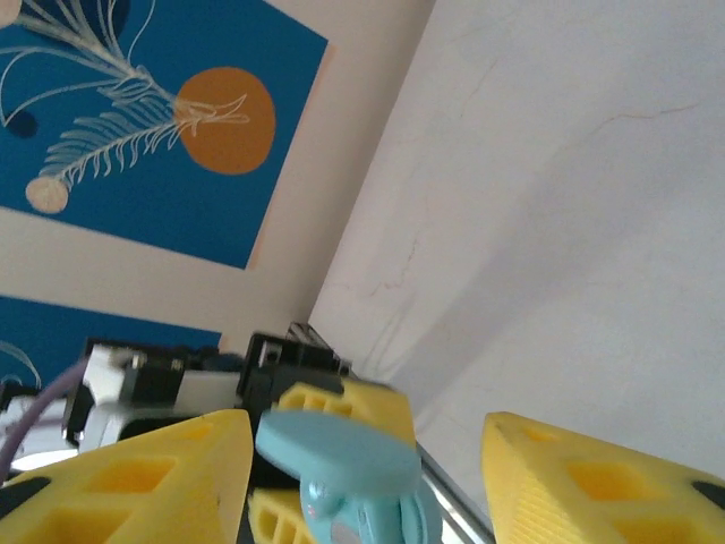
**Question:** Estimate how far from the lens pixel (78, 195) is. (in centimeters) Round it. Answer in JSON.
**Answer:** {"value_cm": 63}

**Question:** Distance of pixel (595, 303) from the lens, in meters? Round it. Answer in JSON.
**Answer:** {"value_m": 0.40}

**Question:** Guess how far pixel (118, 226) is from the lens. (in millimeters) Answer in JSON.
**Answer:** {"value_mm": 668}

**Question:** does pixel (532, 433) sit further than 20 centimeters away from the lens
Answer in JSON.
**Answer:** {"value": false}

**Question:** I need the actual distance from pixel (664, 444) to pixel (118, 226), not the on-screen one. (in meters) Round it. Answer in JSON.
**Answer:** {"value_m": 0.71}

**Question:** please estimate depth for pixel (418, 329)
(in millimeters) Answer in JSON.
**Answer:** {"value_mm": 580}

